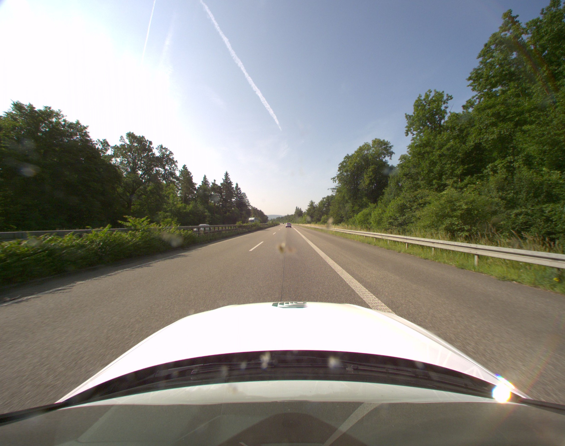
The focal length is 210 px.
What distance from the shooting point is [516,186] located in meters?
16.2

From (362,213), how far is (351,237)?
97.4ft

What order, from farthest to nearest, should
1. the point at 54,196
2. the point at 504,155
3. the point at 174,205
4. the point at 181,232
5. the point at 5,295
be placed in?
the point at 174,205
the point at 54,196
the point at 504,155
the point at 181,232
the point at 5,295

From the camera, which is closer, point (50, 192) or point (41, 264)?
point (41, 264)

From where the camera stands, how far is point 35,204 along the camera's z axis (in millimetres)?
29254

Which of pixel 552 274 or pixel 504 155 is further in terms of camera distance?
pixel 504 155

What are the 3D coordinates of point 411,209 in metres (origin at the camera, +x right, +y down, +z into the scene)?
(17.60, -1.75, 29.76)

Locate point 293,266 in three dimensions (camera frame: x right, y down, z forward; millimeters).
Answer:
(252, 1521, 7326)

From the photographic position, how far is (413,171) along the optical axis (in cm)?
3028

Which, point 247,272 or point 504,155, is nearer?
point 247,272

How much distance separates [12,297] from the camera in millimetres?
4500

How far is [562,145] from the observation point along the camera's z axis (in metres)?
23.4

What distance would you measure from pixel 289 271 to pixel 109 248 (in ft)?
22.8

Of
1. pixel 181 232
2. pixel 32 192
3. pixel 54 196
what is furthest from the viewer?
pixel 54 196

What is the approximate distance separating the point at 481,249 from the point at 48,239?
13334mm

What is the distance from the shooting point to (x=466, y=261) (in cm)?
684

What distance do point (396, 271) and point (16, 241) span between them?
10343 millimetres

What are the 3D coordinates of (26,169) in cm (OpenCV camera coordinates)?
(-3457, -688, 2808)

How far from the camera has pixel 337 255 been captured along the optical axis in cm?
964

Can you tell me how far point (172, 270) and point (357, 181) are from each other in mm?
65486

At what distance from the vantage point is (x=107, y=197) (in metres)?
37.0

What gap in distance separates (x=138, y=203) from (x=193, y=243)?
47235mm

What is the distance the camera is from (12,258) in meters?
5.30
